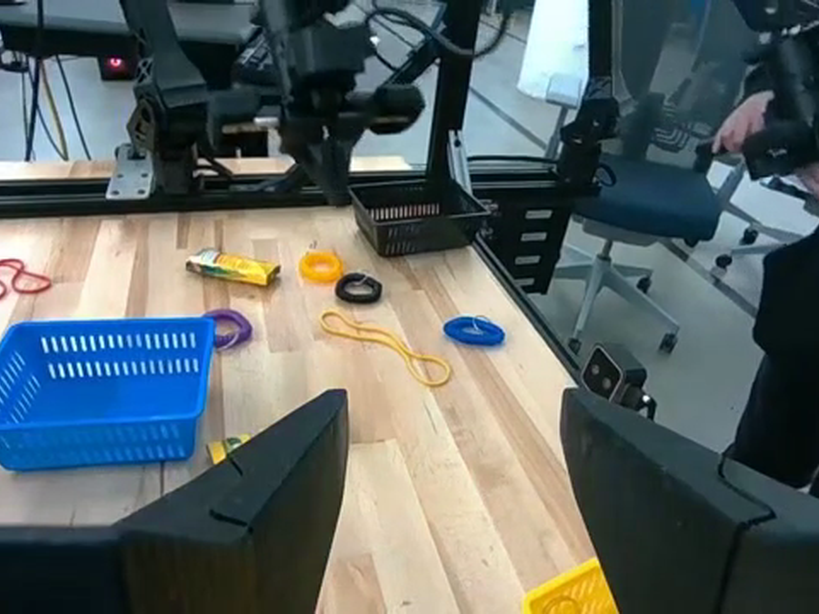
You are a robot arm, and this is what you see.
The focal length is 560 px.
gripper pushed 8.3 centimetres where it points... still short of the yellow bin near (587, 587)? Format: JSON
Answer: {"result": true}
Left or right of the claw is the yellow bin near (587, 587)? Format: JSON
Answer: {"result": "right"}
